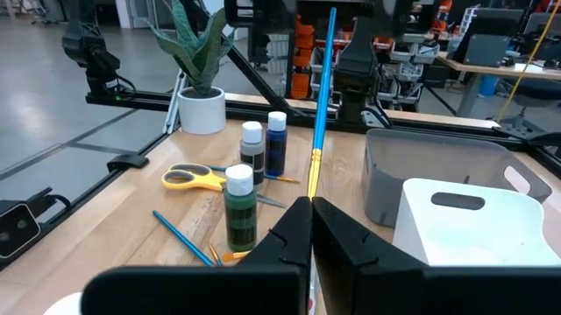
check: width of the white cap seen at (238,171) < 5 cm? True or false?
True.
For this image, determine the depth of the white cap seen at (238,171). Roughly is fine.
About 28 cm.
